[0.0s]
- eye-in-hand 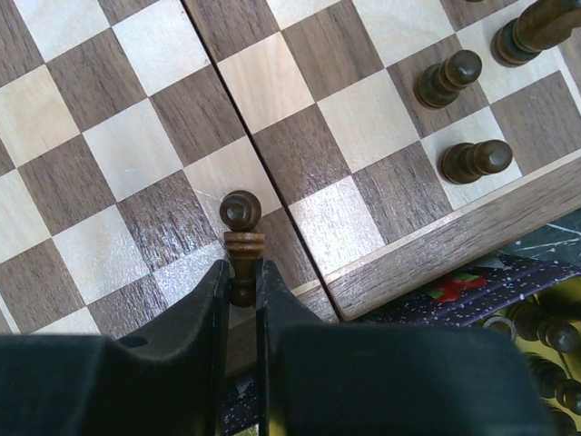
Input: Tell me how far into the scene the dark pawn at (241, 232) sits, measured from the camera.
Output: about 0.140 metres
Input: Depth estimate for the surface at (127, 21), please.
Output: about 0.148 metres
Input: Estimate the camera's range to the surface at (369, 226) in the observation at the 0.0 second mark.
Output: about 0.155 metres
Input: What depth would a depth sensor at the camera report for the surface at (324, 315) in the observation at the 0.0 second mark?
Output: about 0.155 metres
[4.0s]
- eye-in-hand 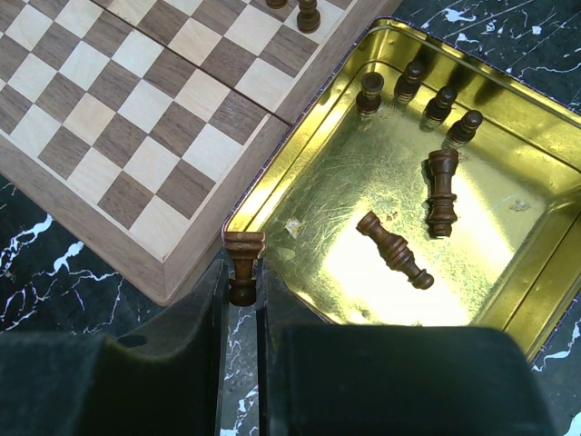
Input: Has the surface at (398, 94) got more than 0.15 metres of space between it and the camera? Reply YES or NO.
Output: YES
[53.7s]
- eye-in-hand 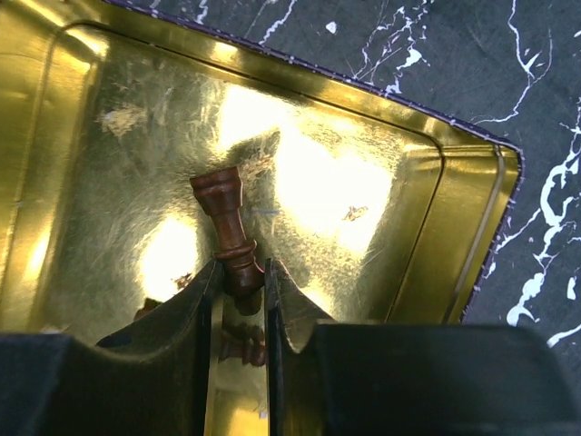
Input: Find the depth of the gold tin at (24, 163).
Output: about 0.147 metres
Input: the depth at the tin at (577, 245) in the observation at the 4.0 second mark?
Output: about 0.228 metres
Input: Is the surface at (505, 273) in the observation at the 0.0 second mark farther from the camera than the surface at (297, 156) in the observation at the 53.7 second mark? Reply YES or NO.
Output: NO
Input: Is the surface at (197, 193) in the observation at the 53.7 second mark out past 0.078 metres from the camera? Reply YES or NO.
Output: YES
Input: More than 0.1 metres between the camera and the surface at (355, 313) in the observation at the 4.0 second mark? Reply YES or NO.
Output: YES
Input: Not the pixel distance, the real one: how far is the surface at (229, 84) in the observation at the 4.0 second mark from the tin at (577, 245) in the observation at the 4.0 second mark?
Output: about 0.231 metres
